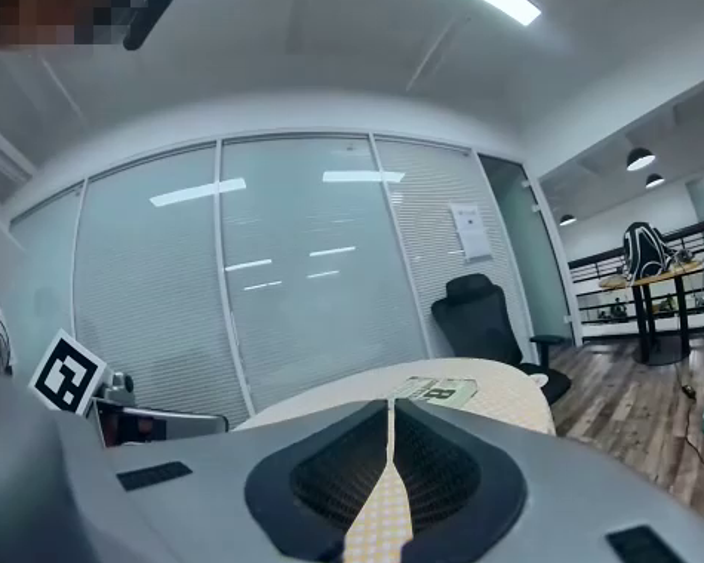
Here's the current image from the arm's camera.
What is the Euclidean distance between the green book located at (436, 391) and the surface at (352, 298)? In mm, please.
827

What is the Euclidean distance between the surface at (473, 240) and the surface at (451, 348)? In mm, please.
869

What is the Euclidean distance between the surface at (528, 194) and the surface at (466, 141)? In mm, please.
1031

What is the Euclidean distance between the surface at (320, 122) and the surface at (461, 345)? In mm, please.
1876

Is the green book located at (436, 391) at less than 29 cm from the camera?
no

